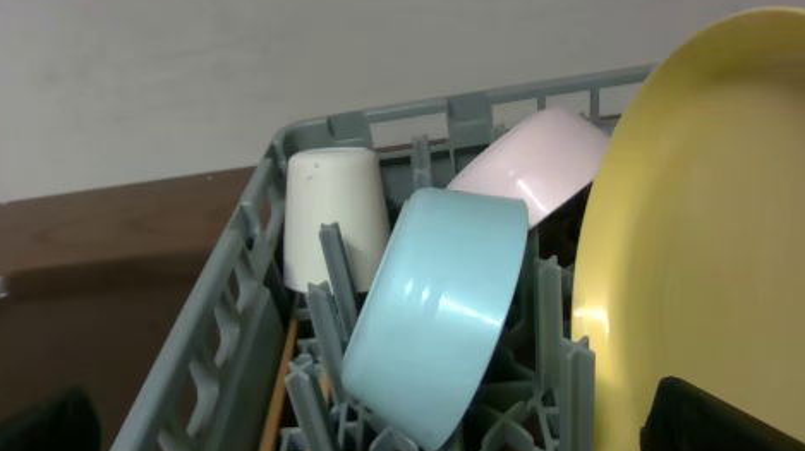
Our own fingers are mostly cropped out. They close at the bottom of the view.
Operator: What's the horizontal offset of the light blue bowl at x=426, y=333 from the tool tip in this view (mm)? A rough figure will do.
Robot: It comes to 23 mm to the right.
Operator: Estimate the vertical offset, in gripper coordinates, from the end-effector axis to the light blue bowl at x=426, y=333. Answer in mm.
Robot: It's 50 mm down in the gripper's frame.
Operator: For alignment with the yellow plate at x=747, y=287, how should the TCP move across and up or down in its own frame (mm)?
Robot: You'd move 132 mm to the right and 27 mm down.
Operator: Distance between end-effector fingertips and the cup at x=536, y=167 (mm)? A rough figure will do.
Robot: My estimate: 223 mm.
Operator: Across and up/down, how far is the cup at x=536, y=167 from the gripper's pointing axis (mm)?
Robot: The alignment correction needed for the cup at x=536, y=167 in the gripper's own frame is 89 mm to the right and 20 mm down.
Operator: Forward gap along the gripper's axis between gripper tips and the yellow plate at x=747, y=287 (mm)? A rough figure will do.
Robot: 94 mm forward.
